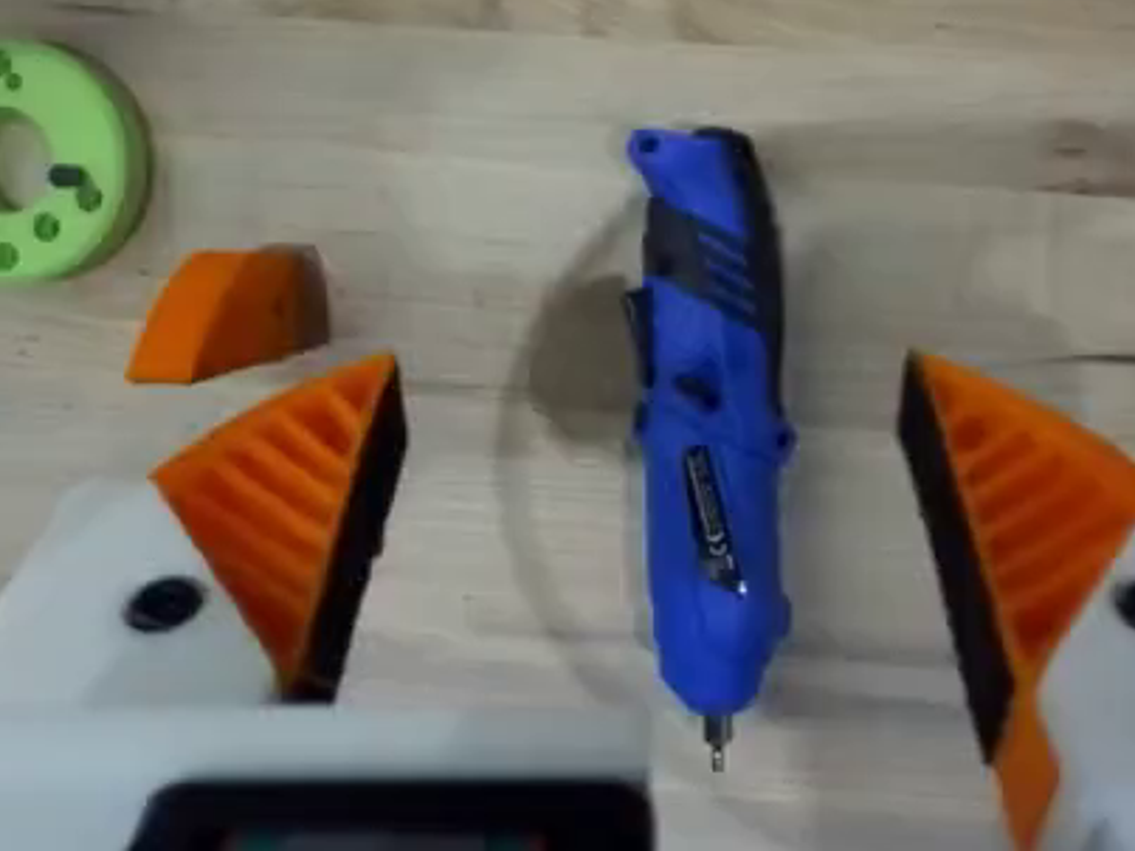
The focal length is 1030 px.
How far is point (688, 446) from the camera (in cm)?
34.2
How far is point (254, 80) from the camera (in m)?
0.382
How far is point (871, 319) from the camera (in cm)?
37.7
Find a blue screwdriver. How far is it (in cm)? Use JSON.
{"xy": [705, 311], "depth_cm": 34.3}
